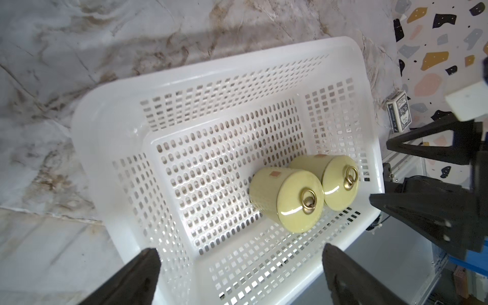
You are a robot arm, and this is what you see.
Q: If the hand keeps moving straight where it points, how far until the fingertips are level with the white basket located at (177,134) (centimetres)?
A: That'd be 16.4 centimetres.
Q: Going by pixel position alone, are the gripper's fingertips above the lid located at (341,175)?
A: No.
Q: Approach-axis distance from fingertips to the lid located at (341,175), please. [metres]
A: About 0.151 metres, forward only.
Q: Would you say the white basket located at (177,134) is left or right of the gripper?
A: Left, I think.
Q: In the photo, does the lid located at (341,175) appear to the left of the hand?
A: no
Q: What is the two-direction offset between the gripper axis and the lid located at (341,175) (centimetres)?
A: You'd move 14.7 centimetres right and 4.6 centimetres down.
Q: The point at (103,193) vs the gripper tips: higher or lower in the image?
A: The point at (103,193) is higher in the image.
